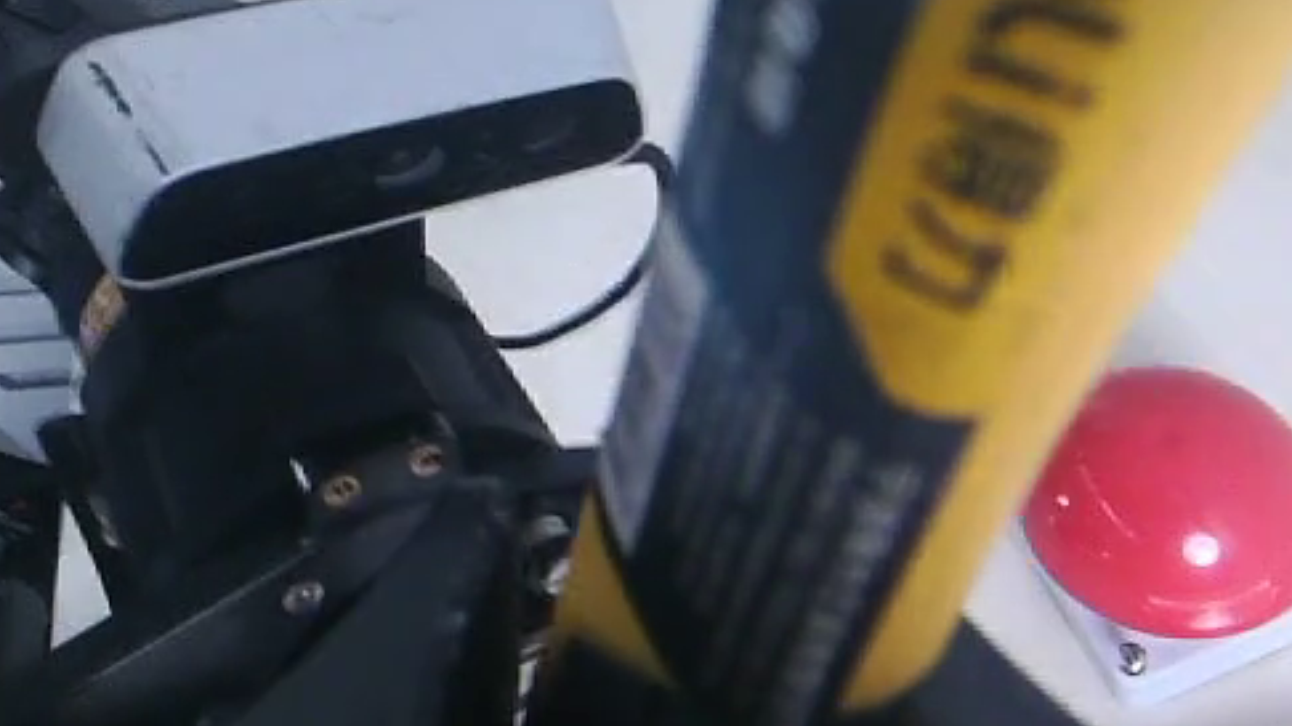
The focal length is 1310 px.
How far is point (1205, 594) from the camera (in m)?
0.386
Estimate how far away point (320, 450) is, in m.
0.189
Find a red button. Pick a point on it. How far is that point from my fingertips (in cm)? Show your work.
Where the fingertips would meet: at (656, 578), depth ≈ 12.0 cm
Red button: at (1179, 506), depth ≈ 39.0 cm
Ahead = object depth - fingertip depth = 39.0 - 12.0 = 27.0 cm
Right of the fingertips ≈ 15.8 cm
Down from the fingertips ≈ 5.4 cm
Straight-line distance = √(ahead² + right² + down²) = √(27.0² + 15.8² + 5.4²) = 31.7 cm
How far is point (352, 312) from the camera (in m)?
0.212
